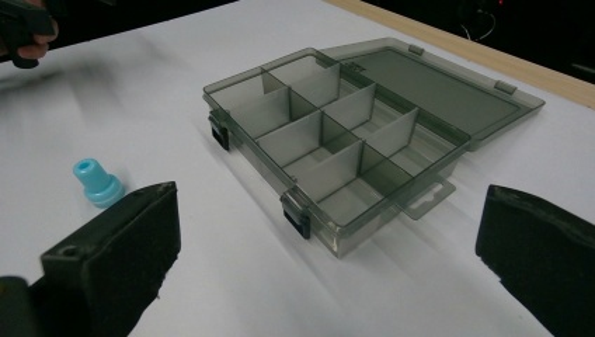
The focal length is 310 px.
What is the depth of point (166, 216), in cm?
7.8
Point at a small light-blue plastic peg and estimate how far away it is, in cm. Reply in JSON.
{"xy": [104, 188], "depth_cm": 24.1}
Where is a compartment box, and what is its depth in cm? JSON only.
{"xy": [340, 101], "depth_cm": 26.2}
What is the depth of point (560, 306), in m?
0.06
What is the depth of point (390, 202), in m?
0.19
